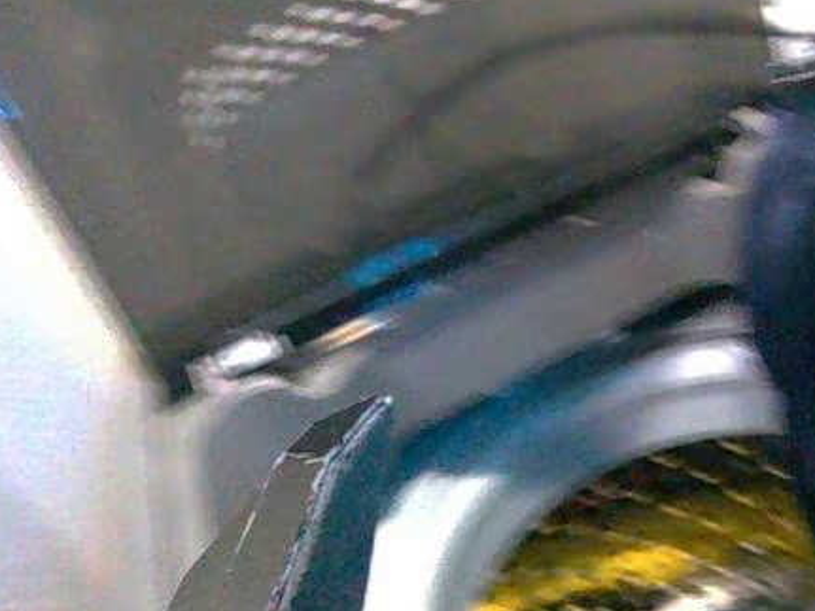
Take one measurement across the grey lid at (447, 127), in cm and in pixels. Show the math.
True span ≈ 38.8 cm
Endpoints: (14, 127), (706, 127)
Apparent span = 706 - 14 = 692 px
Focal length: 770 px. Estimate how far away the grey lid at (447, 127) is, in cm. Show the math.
Distance = focal length · true span / apparent span = 770 · 38.8 / 692 = 43.2 cm
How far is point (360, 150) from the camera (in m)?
0.431
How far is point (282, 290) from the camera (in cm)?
43.2
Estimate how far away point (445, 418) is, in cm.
48.7
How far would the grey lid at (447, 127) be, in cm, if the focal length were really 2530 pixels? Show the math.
Distance = focal length · true span / apparent span = 2530 · 38.8 / 692 = 141.9 cm
